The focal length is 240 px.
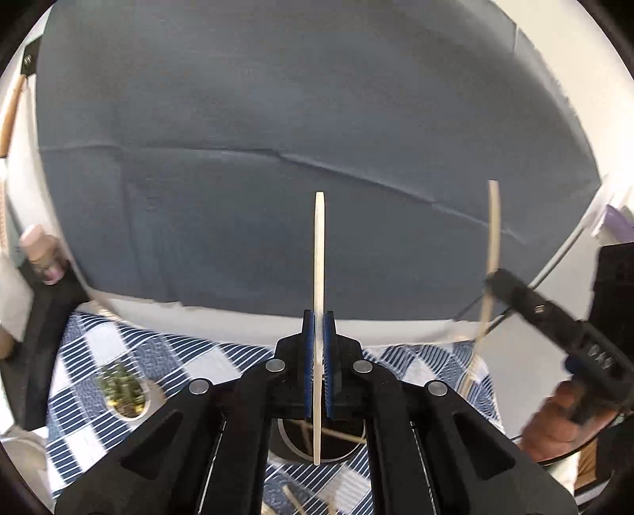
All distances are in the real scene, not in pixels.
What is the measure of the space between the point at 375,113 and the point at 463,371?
59.6 cm

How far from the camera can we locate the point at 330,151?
0.24 m

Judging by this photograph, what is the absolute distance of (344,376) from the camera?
73mm

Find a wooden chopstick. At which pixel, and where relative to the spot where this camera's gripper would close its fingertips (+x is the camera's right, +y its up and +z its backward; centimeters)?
[318,278], offset (0.2, 2.4, 0.0)

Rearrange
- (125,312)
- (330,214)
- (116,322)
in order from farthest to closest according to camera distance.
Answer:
1. (125,312)
2. (116,322)
3. (330,214)

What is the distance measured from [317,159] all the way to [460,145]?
0.18 meters

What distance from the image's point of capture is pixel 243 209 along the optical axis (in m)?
0.28

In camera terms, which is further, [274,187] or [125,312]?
[125,312]

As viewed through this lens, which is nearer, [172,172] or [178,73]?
[178,73]

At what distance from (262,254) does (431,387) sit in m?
0.30

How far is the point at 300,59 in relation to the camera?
16.8cm

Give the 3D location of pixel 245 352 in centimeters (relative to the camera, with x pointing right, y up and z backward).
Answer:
(-12.3, -16.4, -39.0)

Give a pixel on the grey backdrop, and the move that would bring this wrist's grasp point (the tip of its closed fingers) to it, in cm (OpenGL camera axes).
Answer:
(277, 118), offset (-3.7, 17.0, -7.7)

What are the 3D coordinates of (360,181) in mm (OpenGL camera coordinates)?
(51, 89, -269)

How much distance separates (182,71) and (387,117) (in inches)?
8.39

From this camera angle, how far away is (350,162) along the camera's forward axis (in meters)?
0.25

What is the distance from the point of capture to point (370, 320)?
20.10 inches

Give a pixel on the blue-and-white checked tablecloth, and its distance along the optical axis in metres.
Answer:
(178, 356), 0.337 metres

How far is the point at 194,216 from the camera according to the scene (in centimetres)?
27.5

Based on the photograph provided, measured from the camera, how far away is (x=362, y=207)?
11.61 inches
